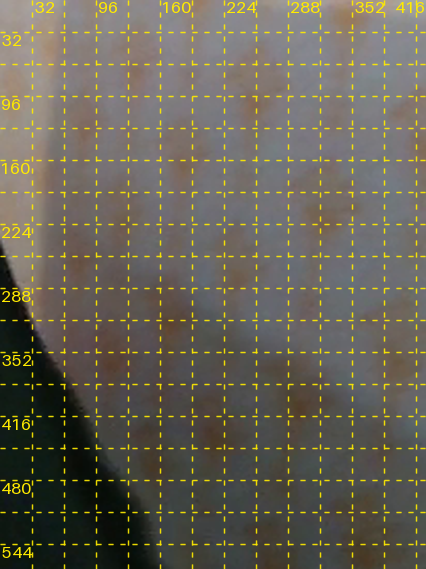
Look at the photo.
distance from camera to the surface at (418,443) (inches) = 17.7
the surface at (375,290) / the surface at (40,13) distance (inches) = 17.5
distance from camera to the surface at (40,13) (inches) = 28.6
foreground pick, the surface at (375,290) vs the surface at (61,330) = surface at (375,290)
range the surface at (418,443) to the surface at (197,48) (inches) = 11.8
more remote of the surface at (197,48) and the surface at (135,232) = surface at (135,232)
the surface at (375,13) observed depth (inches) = 16.9
